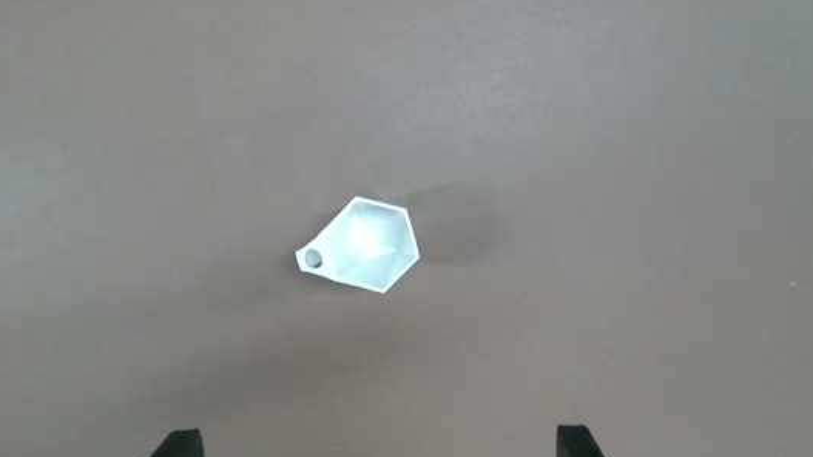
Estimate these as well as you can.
* **approach-axis distance from fingertips to the cup:** 17.0 inches
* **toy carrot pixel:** can't see any toy carrot
